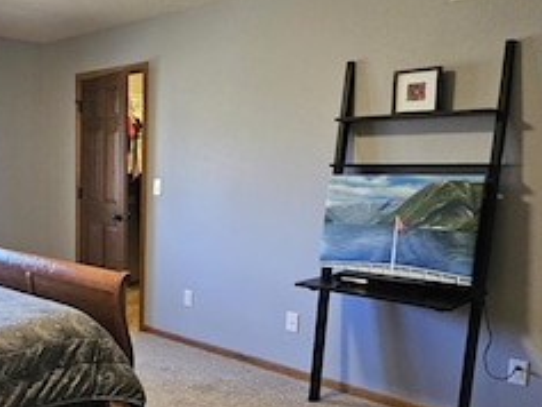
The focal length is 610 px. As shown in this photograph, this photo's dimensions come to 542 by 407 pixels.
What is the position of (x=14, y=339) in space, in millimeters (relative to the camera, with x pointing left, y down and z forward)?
(1025, 548, 2267)

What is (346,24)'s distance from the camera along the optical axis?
12.1 ft

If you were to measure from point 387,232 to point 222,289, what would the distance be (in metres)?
1.36

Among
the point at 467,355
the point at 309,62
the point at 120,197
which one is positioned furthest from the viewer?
the point at 120,197

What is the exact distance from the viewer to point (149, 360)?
3.99 m

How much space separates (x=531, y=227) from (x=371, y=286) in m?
0.75

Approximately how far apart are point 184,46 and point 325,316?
2109mm

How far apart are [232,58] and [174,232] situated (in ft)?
4.21

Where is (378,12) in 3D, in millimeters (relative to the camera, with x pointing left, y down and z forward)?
(-517, -1006, 3595)

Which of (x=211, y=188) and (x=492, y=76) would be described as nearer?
(x=492, y=76)

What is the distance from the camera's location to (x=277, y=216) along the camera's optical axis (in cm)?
395

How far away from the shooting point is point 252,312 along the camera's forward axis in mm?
4102

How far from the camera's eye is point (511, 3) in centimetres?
328

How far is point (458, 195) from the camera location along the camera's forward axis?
3171 mm

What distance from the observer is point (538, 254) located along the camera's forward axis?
10.6 feet

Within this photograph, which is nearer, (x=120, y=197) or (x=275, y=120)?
(x=275, y=120)

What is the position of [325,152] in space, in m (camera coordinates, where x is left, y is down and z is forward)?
(-0.27, -0.29, 3.76)

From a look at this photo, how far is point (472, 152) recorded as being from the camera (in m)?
3.36

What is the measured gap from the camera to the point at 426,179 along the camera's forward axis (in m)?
3.26

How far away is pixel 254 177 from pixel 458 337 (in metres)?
1.48

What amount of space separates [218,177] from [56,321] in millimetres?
1924

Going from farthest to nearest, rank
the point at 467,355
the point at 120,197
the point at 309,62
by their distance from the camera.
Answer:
the point at 120,197 → the point at 309,62 → the point at 467,355

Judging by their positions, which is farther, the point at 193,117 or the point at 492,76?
the point at 193,117
